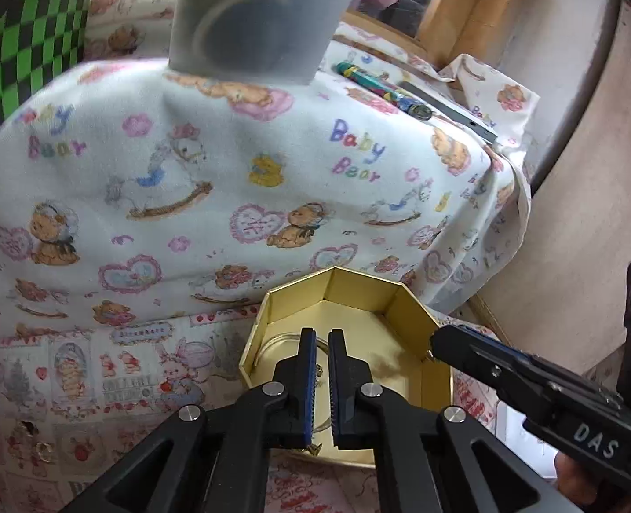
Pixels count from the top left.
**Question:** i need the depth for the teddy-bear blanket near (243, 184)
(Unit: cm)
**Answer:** 11 centimeters.

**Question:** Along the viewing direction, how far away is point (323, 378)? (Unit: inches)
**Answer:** 6 inches.

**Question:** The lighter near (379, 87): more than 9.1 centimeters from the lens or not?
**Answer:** Yep.

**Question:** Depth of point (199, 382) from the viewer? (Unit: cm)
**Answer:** 14 centimeters.

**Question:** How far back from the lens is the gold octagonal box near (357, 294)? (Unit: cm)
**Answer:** 19 centimeters.

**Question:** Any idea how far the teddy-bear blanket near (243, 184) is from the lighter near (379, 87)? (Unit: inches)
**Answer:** 4 inches.

